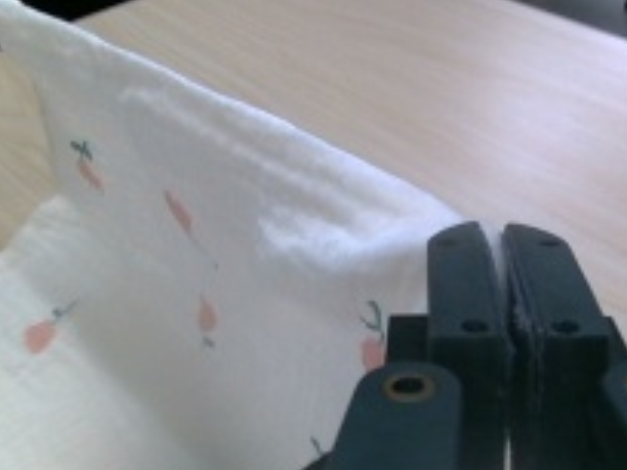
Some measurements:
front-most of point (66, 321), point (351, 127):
point (66, 321)
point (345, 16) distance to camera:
55 centimeters
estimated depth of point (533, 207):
34 centimeters
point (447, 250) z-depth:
10 centimeters
